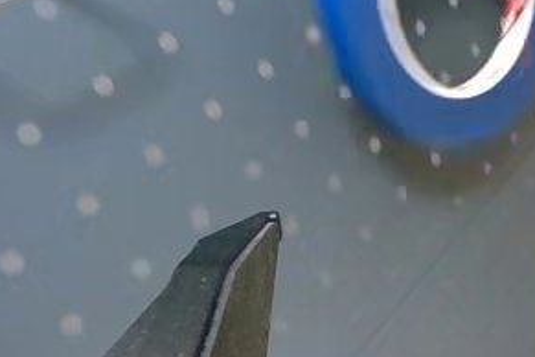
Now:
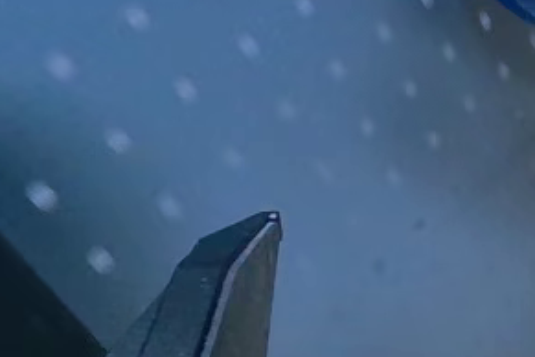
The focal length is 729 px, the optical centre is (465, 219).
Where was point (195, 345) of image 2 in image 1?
on the gripper
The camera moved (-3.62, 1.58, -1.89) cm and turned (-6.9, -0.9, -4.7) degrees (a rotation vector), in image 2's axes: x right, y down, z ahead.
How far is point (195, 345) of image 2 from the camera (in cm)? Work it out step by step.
Match in image 1: it moves with the camera, so can't triangulate
Estimated depth ≈ 8.8 cm
